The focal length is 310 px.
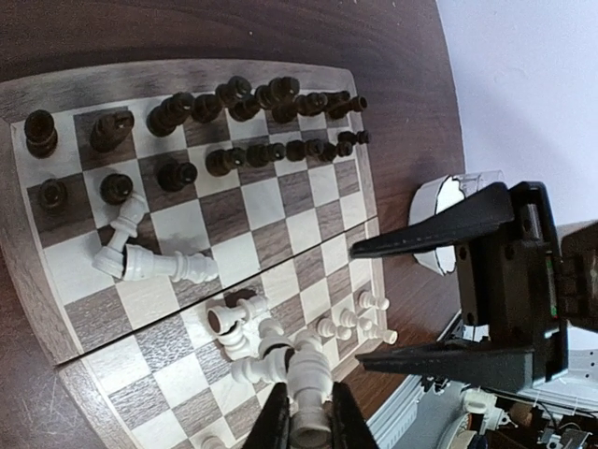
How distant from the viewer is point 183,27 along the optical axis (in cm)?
17.6

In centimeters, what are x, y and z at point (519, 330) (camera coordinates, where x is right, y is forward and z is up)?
(9.9, 12.0, -4.5)

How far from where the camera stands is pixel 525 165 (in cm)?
52.3

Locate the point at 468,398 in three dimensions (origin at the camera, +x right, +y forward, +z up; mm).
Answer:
(460, 736, -470)

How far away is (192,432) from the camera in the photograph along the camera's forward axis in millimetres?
174

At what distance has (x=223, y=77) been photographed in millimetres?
179

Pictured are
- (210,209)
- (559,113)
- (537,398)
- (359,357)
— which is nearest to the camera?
(359,357)

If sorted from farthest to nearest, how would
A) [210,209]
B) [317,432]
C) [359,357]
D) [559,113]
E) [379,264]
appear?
[559,113] → [379,264] → [210,209] → [359,357] → [317,432]

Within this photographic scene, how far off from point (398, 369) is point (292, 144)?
0.521ft

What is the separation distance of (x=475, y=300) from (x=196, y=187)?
173 millimetres

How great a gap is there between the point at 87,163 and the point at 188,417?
0.165 metres

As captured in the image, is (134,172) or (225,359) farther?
(225,359)

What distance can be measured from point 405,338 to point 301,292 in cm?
26.5

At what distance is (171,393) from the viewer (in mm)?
165

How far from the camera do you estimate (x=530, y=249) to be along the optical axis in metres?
0.118

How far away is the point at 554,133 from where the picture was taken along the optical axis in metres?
0.468

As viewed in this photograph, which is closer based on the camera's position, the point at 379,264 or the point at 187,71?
the point at 187,71

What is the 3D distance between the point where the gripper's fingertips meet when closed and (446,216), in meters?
0.093

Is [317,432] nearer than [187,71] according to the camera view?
Yes

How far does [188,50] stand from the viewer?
182 mm

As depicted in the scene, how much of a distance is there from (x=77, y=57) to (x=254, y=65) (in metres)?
0.118

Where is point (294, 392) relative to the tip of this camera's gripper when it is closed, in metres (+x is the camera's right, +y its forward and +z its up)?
(-0.005, 0.002, 0.001)

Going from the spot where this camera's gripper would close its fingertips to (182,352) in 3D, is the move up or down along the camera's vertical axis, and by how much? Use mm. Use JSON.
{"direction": "down", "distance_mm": 19}

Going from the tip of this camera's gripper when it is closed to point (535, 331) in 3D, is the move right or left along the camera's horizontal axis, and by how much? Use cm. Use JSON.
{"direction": "right", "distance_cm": 10.1}

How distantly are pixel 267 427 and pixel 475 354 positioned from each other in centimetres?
9.7

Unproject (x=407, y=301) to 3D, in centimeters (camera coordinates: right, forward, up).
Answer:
(14.1, 42.2, -9.6)

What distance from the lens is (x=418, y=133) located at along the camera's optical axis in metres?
0.420
